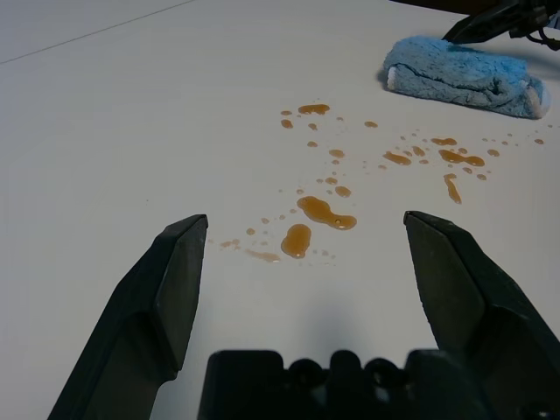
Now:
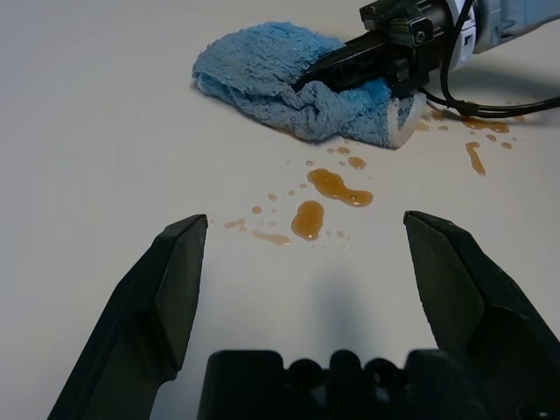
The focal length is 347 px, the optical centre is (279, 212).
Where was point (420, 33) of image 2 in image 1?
moved
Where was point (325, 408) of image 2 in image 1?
on the gripper
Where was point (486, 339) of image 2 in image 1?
on the gripper
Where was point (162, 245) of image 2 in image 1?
on the gripper
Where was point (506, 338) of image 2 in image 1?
on the gripper
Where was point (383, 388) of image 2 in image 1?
on the gripper
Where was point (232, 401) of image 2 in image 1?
on the gripper
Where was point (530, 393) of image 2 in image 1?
on the gripper
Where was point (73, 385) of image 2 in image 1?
on the gripper
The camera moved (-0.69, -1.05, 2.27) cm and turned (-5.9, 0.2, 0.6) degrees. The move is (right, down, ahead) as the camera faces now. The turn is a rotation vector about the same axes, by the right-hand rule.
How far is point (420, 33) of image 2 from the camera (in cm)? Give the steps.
Match in image 1: it moved, so can't triangulate
Depth ≈ 24.6 cm
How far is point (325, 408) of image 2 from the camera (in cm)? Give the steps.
Match in image 1: it moves with the camera, so can't triangulate
Depth ≈ 6.0 cm
